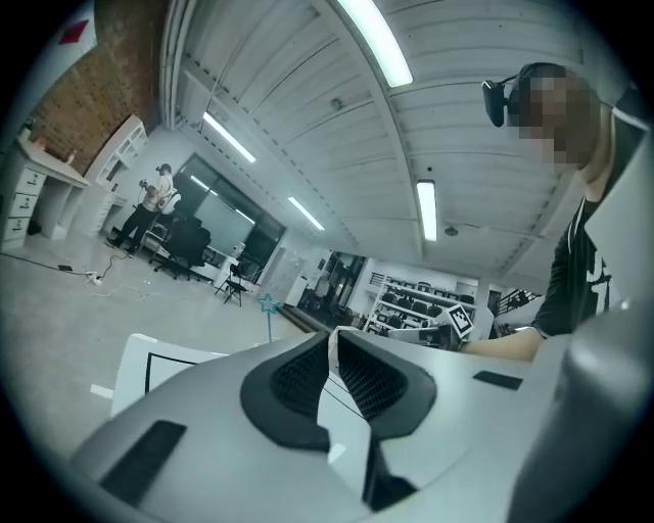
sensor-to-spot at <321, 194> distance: 325 centimeters
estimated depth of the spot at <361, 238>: 435 centimeters
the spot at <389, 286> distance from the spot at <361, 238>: 157 centimeters
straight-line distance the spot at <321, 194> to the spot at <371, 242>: 199 centimeters
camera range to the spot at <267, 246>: 506 centimeters
